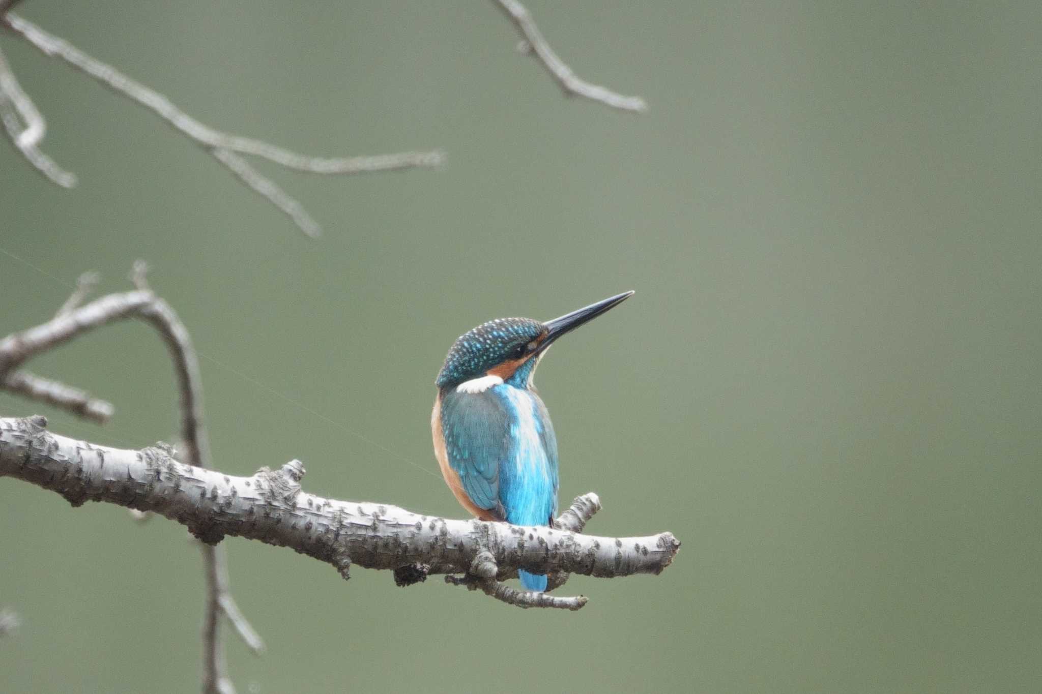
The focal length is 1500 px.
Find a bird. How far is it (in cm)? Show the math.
Location: (503, 420)
Endpoints: (512, 319), (522, 585)
Apparent size = √((522 - 512)² + (585 - 319)²) = 266 px
True size ≈ 11.3 cm
Distance from the camera = focal length · true size / apparent size = 1500 · 11.3 / 266 = 63.7 cm
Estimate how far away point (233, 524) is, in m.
0.442
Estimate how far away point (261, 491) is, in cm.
44.4
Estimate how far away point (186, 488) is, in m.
0.435
